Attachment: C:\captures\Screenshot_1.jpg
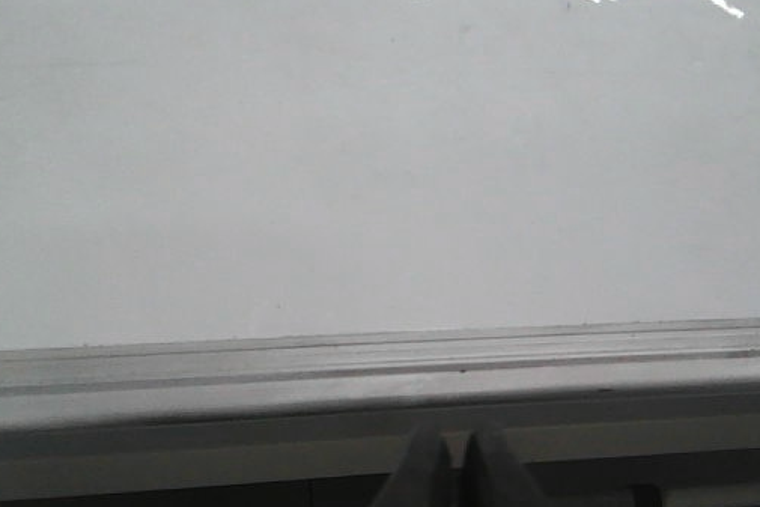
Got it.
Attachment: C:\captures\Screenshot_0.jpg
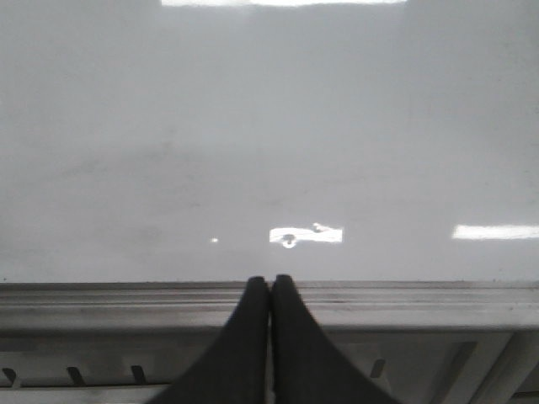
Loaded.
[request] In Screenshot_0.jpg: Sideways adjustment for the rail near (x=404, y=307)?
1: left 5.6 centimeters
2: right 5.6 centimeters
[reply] 2
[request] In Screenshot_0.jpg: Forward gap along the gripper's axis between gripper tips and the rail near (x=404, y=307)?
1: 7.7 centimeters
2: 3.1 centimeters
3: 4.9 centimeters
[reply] 3
